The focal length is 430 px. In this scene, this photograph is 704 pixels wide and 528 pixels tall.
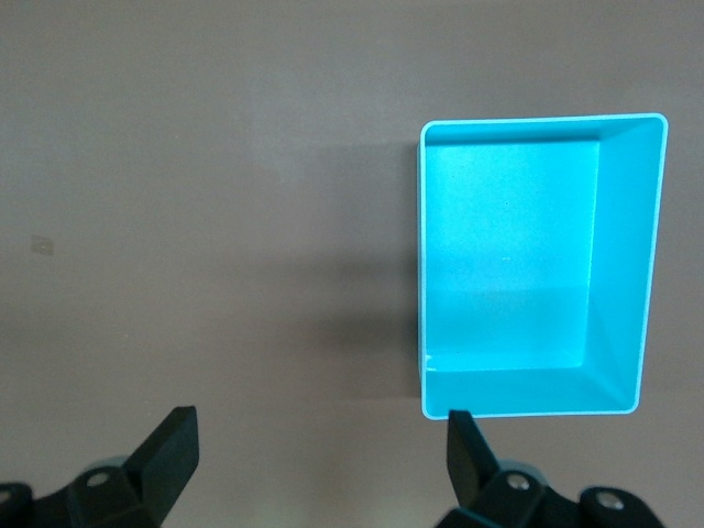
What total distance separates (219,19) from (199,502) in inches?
25.24

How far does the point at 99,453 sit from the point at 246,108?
518mm

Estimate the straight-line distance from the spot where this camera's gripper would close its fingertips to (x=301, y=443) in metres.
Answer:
0.467

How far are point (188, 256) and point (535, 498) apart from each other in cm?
51.5

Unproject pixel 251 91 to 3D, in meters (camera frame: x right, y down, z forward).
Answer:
(-0.123, -0.206, 0.503)

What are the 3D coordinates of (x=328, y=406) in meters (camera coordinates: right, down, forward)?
(-0.036, 0.191, 0.576)

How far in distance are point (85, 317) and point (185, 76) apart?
0.337 metres

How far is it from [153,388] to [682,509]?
2.472 feet

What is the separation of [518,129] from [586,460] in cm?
46.0

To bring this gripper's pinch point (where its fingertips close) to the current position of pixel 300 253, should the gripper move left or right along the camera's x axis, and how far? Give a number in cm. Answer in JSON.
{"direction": "left", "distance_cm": 5.7}

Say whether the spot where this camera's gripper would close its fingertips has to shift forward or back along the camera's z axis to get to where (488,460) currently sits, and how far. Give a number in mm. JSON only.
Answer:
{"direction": "back", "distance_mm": 49}

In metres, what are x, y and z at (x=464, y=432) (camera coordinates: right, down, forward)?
(0.033, 0.051, 0.129)

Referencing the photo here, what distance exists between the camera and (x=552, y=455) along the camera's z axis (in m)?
0.582

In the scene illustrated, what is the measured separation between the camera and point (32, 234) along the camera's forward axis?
0.539 m

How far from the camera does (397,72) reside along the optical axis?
49.6 centimetres

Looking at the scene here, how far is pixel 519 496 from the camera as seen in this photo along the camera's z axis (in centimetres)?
9.9

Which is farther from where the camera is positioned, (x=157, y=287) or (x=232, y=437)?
(x=232, y=437)

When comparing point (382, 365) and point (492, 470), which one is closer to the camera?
point (492, 470)

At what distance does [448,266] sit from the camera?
538 millimetres

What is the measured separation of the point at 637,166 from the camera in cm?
44.5

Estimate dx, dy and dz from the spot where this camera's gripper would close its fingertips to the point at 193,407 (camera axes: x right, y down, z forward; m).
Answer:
(-0.047, -0.009, -0.013)

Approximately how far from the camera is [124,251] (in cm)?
54.1

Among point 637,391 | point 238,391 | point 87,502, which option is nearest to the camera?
point 87,502

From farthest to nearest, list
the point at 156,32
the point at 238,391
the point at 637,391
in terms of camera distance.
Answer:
the point at 238,391 > the point at 156,32 > the point at 637,391

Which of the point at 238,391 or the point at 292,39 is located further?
the point at 238,391

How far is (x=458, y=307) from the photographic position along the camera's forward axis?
54.7cm

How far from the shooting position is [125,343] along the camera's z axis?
56.5 cm
